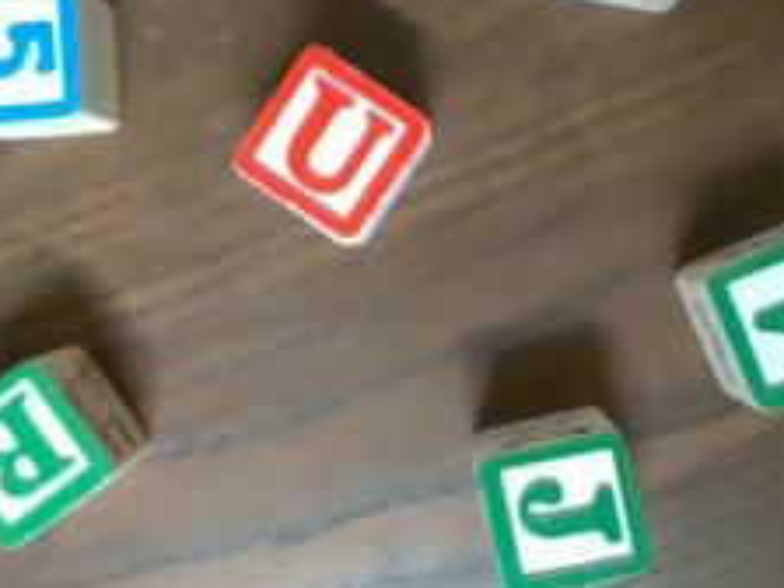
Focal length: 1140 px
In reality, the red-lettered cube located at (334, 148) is 3.1 centimeters wide.
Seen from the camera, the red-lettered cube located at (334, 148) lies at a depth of 22.9 centimeters.
